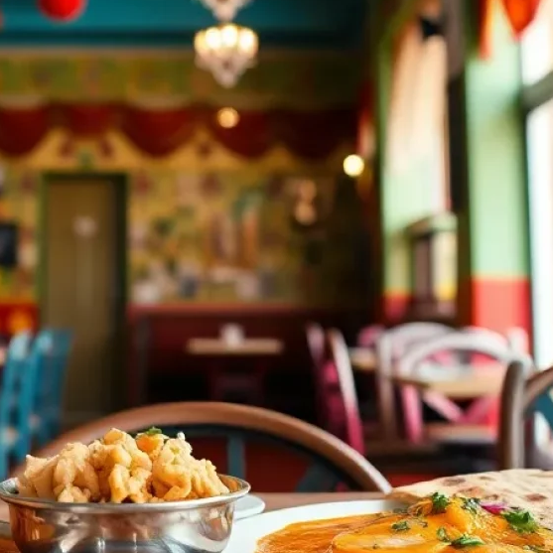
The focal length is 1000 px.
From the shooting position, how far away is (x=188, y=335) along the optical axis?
9.51 metres

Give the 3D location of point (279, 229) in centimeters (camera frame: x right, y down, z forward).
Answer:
(3, -46, 981)

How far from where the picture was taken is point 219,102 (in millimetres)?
9838

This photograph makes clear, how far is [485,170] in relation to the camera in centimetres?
584

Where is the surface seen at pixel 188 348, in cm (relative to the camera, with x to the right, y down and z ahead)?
(-83, 68, 937)

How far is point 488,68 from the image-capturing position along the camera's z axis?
19.3 feet

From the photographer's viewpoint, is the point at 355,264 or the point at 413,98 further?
the point at 355,264

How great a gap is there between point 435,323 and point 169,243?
3671mm

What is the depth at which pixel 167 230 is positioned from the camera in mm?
9704

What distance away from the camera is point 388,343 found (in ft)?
16.0

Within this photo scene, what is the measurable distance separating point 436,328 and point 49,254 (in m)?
5.05

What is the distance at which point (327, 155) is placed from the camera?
988 centimetres

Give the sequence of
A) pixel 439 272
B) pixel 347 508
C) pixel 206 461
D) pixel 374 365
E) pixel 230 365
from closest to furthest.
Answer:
pixel 206 461, pixel 347 508, pixel 374 365, pixel 439 272, pixel 230 365

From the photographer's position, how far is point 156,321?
31.1ft

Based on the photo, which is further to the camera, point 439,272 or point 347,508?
point 439,272

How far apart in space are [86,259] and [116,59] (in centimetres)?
201

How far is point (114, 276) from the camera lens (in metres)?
9.81

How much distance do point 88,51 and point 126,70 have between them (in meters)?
0.42

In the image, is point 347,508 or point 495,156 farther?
point 495,156

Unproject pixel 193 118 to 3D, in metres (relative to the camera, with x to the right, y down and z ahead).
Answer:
(-0.82, -1.56, 9.78)

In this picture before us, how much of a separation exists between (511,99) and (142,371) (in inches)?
186

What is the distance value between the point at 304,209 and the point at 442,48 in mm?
2698

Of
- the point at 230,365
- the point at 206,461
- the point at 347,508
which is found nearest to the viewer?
the point at 206,461
